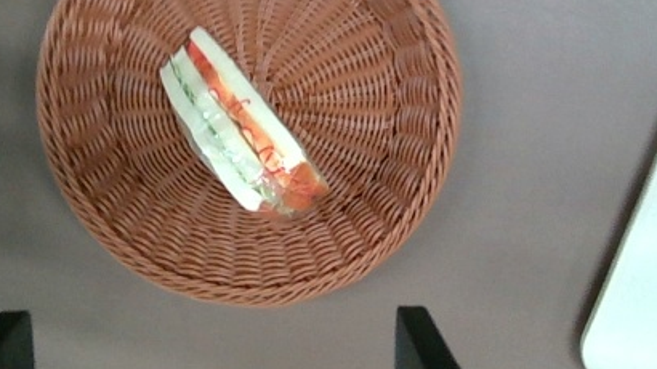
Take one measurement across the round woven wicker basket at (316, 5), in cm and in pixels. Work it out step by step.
Real size ≈ 29.0 cm
Edge pixels: (40, 68), (459, 120)
Size in the image = √((459 − 40)² + (120 − 68)²) = 422 px
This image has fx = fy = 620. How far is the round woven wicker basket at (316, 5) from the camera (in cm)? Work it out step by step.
Distance = focal length × real size ÷ size in the image = 620 × 29.0 ÷ 422 = 42.6 cm
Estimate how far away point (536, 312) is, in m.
0.504
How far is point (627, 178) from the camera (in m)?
0.479
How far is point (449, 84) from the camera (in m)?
0.422
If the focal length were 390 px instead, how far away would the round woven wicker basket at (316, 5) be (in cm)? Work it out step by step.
Distance = focal length × real size ÷ size in the image = 390 × 29.0 ÷ 422 = 26.8 cm
